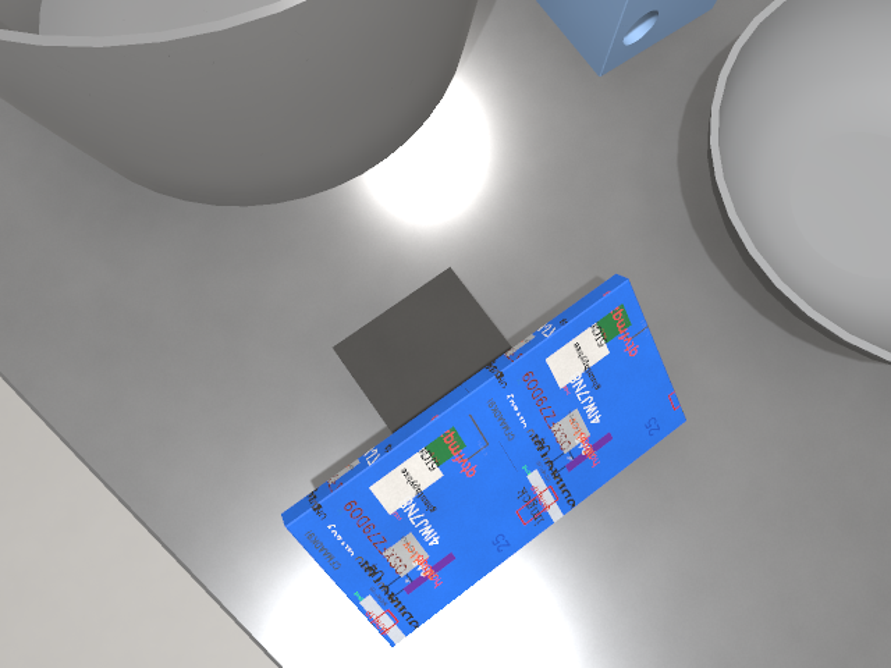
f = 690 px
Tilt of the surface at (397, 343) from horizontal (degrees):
0
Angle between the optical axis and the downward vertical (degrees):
14
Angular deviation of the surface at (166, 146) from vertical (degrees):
7
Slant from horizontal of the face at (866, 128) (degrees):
5
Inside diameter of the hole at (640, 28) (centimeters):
1.8
